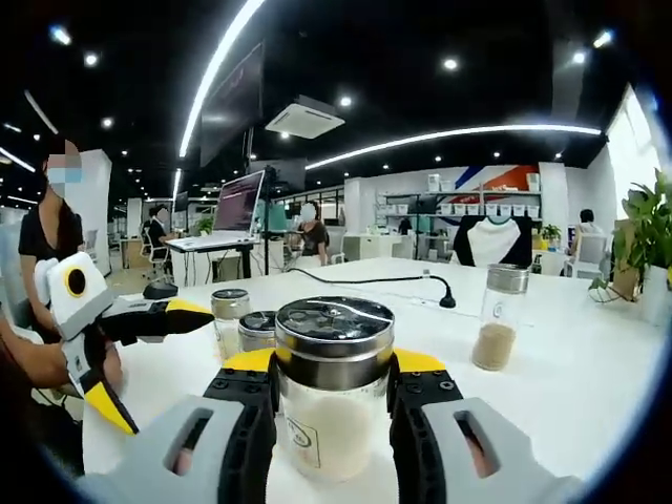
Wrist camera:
**Which is at a greater distance from the camera, the seasoning bottle at x=332, y=391 or the point at x=187, y=135?**
the point at x=187, y=135

**Which is the closer of the two, the steel lid at x=334, y=341 or the point at x=408, y=83?**
the steel lid at x=334, y=341

**From the camera's viewpoint, is the point at x=504, y=270 closer in than the point at x=306, y=294? Reply YES or NO.**
YES

**Between the point at x=355, y=294 and the point at x=312, y=320, which is nearer the lens?**
the point at x=312, y=320

**the depth at the point at x=412, y=161?**
4.873 metres

**Q: distance between the steel lid at x=334, y=341 and the seasoning bottle at x=332, y=391?**
0.023 metres

**Estimate the distance that separates the point at x=306, y=294 and the point at x=412, y=161.**
5.320 metres

**how far is it the point at x=504, y=270 to the point at x=408, y=83**
3.211 metres

